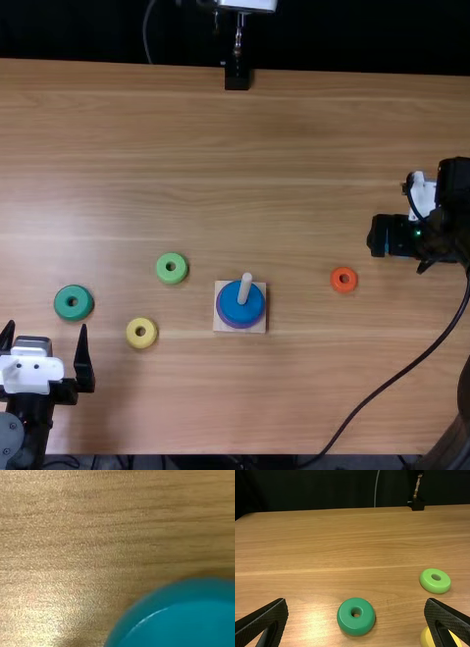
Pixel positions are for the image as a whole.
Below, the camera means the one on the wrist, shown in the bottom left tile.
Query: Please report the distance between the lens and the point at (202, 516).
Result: 9.5cm.
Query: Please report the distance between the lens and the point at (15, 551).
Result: 11.1cm.
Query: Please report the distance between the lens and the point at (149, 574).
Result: 10.0cm.
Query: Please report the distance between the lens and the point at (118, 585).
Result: 10.3cm.
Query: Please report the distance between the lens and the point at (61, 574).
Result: 10.7cm.
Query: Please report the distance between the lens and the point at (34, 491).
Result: 10.8cm.
